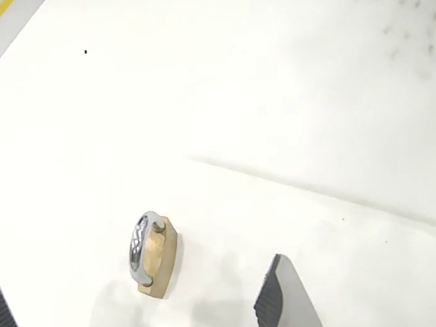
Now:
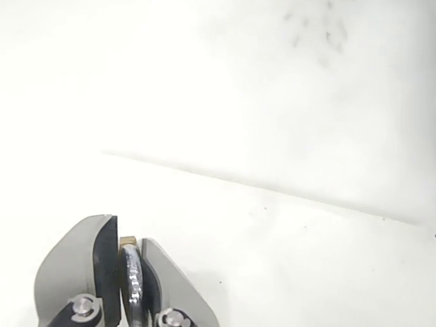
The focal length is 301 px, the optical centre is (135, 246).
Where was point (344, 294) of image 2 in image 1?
[423, 317]
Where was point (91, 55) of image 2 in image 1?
[187, 73]
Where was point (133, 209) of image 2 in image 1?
[210, 211]
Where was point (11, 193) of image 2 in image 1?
[107, 190]
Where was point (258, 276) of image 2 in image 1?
[327, 286]
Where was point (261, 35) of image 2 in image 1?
[357, 49]
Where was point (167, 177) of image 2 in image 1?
[245, 184]
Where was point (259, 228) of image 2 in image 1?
[335, 239]
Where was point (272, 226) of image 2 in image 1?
[349, 239]
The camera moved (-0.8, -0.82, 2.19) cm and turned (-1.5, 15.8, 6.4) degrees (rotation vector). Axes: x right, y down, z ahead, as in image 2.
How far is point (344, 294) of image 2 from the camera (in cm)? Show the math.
Match in image 1: (423, 317)
Lens distortion: too large to triangulate
Estimated depth ≈ 16.3 cm
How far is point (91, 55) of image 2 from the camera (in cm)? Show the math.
Match in image 1: (187, 73)
Lens distortion: small
Corrected for the turn = (187, 73) rotated by (1.5, -15.8, -6.4) degrees = (83, 62)
Shift in x = 83 − 91 = -8 px, too small to triangulate
Estimated depth ≈ 19.9 cm
